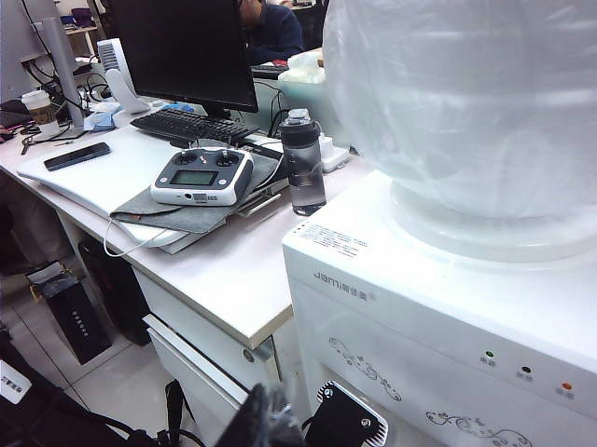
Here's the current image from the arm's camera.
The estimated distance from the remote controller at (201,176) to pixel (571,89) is 65.7 centimeters.
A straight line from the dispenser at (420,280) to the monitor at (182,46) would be 97.5 centimeters long.
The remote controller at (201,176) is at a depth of 79.8 centimeters.
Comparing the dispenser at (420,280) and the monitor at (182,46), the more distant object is the monitor.
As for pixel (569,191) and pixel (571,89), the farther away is pixel (569,191).
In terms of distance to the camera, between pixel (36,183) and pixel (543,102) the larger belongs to pixel (36,183).
